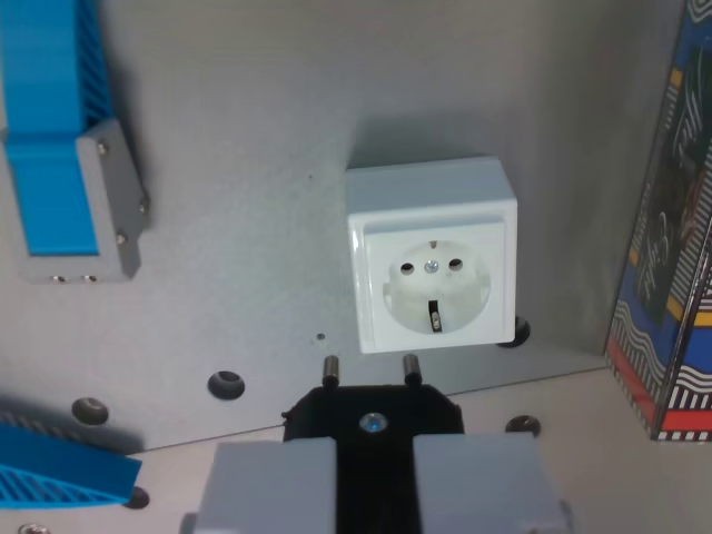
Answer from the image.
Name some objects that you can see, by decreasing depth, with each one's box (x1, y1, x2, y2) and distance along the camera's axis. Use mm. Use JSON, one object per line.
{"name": "blue plastic part", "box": [0, 424, 141, 508], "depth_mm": 315}
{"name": "colorful patterned box", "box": [606, 0, 712, 441], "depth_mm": 265}
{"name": "white power socket", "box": [346, 157, 516, 353], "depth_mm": 243}
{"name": "blue and gray bracket", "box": [0, 0, 147, 283], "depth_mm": 242}
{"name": "blue plastic part", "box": [0, 0, 113, 256], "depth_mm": 235}

